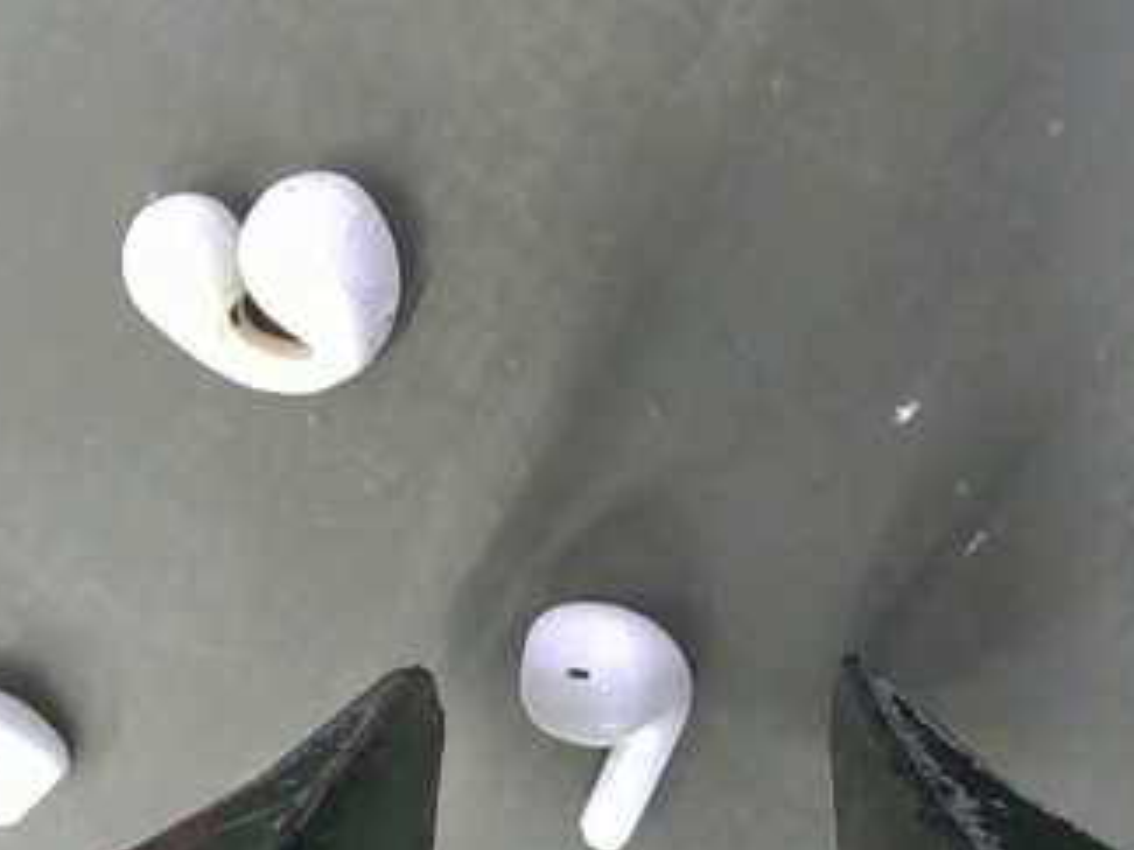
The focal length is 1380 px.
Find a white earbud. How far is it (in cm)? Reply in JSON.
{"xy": [607, 673], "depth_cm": 14.8}
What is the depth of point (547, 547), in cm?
15.1
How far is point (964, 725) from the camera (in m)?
0.150
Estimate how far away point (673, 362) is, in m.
0.141
